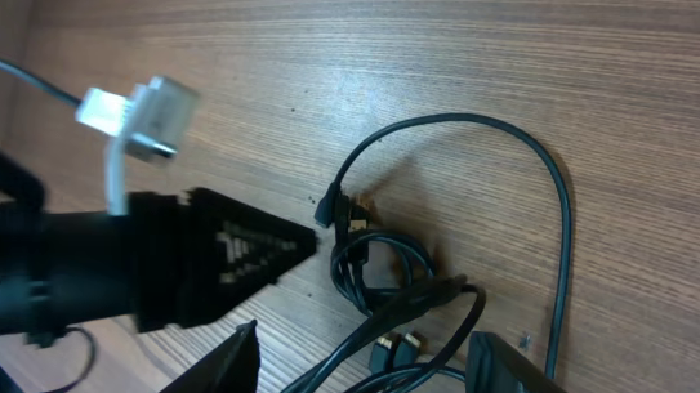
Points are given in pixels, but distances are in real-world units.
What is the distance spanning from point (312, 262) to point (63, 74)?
20.01 inches

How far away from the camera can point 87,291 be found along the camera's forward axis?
0.649 ft

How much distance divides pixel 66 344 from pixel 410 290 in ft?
1.70

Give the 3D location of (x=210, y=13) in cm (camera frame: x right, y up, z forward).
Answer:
(-14.9, 19.7, 45.5)

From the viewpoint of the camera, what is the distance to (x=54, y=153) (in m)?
0.61

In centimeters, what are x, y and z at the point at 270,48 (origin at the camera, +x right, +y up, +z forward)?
(-7.6, 14.3, 40.6)

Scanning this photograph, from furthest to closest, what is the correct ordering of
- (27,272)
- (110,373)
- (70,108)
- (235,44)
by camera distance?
1. (70,108)
2. (110,373)
3. (235,44)
4. (27,272)

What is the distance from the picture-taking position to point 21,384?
61.1 cm

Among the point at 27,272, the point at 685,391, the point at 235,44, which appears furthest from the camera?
the point at 235,44

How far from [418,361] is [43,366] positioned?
555 mm

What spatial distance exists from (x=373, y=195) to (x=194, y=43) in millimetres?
286

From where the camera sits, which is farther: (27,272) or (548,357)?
(548,357)

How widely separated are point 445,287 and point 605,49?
183mm

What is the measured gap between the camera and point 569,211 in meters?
0.26

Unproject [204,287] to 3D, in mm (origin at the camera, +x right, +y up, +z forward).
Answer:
(-71, -45, 207)

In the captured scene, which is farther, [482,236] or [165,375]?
[165,375]

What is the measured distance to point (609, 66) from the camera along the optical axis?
0.833ft

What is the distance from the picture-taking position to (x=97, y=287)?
0.654 feet

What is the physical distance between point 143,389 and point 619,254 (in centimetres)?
48.4

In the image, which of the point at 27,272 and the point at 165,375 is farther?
the point at 165,375

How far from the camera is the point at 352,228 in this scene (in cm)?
30.9

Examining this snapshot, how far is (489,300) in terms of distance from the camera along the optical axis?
0.924ft

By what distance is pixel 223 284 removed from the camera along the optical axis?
0.705 feet
